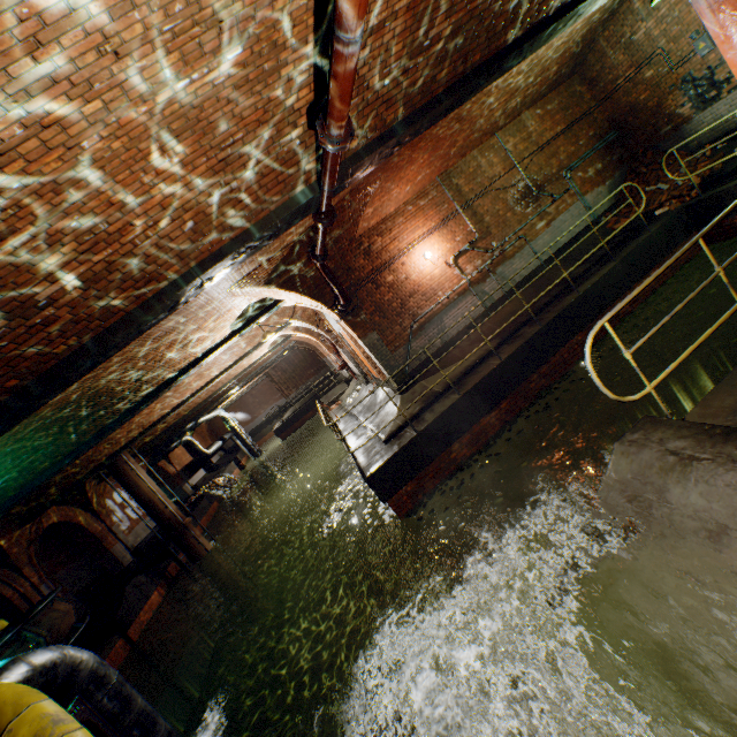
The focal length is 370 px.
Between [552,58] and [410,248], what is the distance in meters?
5.51

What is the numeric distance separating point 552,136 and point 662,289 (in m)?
5.68

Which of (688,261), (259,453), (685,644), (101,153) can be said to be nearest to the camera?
(685,644)

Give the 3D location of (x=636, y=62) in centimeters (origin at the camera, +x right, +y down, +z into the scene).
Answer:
(710, -811, 977)

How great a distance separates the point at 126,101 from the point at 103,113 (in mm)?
174

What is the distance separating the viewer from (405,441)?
7.90m

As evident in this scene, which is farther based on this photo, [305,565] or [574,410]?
[305,565]

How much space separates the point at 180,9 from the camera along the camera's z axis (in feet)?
7.45

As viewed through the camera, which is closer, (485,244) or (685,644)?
(685,644)

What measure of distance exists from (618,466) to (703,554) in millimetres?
918

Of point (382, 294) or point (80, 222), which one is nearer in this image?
point (80, 222)

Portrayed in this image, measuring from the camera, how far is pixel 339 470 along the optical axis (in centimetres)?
2820

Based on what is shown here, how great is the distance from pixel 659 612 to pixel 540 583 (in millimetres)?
6966

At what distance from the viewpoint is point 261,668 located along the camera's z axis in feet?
44.3

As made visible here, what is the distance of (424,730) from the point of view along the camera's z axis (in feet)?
26.3

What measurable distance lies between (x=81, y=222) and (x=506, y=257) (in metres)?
10.1

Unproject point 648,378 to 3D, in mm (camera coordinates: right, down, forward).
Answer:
(6783, 237, 8914)

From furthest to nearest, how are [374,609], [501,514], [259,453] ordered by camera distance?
[259,453] > [374,609] > [501,514]

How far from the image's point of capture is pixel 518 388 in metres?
8.34

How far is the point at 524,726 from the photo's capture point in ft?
8.72

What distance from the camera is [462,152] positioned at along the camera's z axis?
10.1 metres

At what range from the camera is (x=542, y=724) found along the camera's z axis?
257 centimetres

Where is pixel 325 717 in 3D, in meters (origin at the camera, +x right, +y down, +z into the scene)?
(-1.17, 9.47, 9.98)
